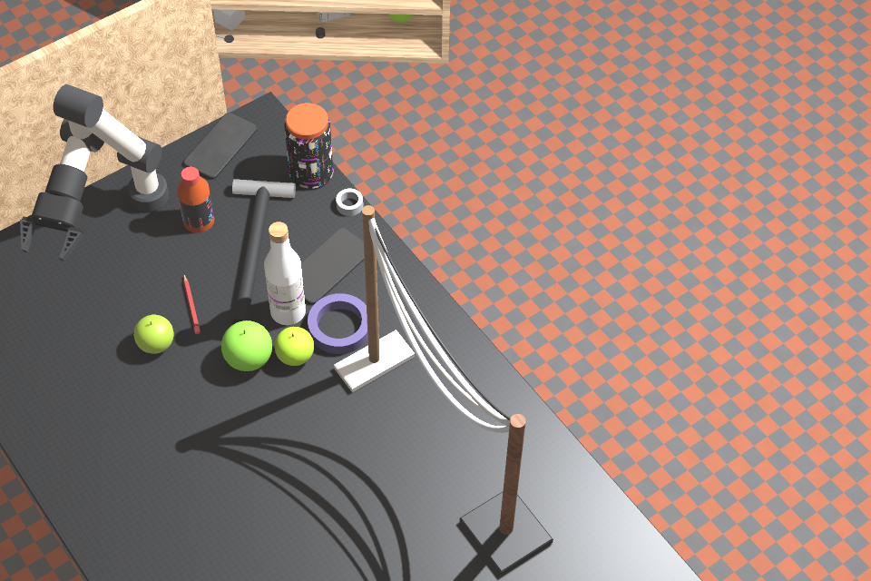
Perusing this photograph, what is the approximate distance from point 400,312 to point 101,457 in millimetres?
554

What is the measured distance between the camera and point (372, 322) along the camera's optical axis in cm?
248.3

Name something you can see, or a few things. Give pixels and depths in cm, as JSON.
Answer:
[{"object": "hammer", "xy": [255, 235], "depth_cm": 271.7}]

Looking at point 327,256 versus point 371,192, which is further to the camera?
point 371,192

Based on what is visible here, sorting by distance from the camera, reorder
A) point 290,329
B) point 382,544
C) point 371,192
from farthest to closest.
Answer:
point 371,192 → point 290,329 → point 382,544

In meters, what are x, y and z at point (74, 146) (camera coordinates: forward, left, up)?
(2.526, 0.586, 0.234)

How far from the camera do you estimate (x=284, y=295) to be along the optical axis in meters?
2.57

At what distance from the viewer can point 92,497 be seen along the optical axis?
2453 mm

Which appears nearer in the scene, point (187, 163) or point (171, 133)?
point (187, 163)

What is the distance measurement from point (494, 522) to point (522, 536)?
4.9 cm

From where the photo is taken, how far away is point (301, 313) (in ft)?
8.65

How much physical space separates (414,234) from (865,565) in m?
1.22

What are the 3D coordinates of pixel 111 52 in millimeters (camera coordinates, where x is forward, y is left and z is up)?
(2942, 613, 450)

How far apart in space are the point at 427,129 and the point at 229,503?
59.58 inches

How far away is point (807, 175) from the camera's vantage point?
3675mm

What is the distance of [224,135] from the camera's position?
286.7cm

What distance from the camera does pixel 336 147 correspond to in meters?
3.71

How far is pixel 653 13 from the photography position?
3973 mm
